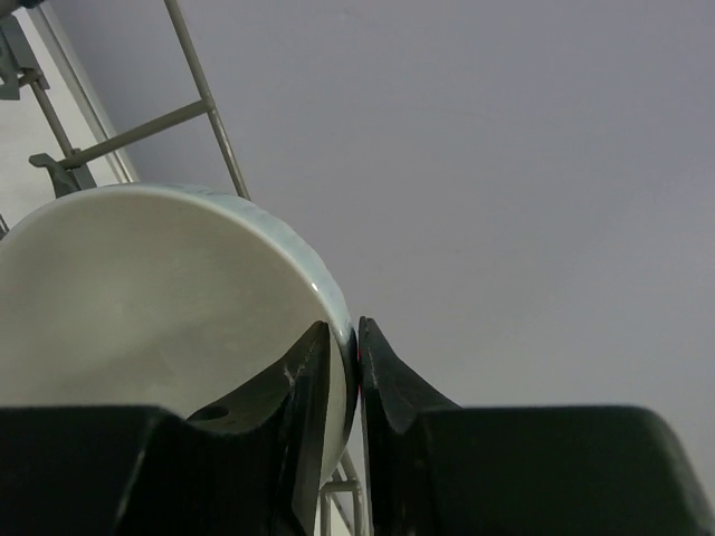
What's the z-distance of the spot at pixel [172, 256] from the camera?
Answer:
5.9 inches from the camera.
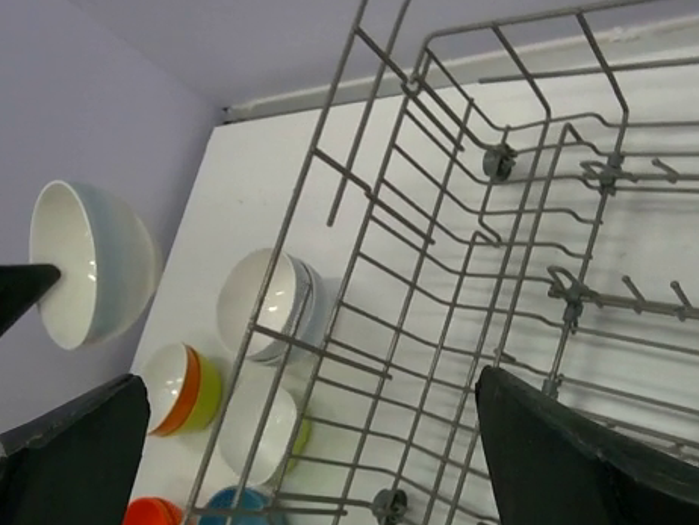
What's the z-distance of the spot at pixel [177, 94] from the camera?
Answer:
36.3 inches from the camera.
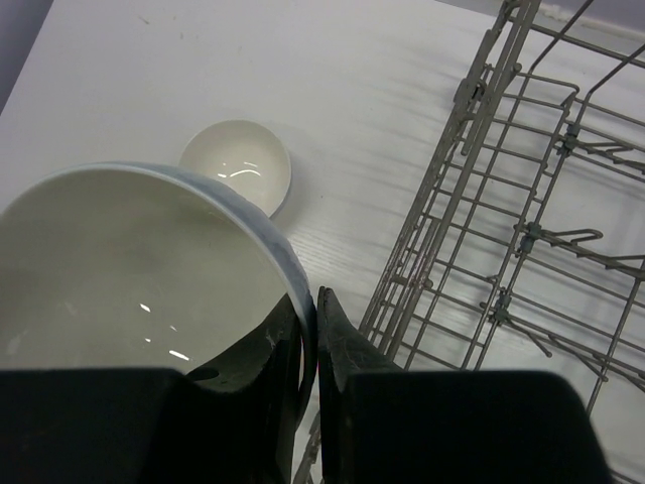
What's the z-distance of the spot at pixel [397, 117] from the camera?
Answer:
17.6 inches from the camera.
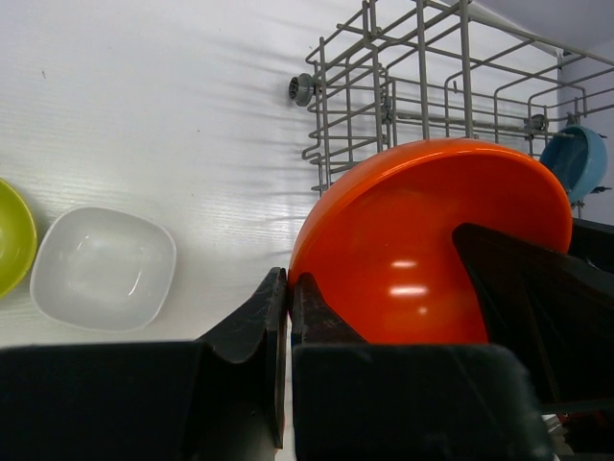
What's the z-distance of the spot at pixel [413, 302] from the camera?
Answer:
7.2 inches from the camera.
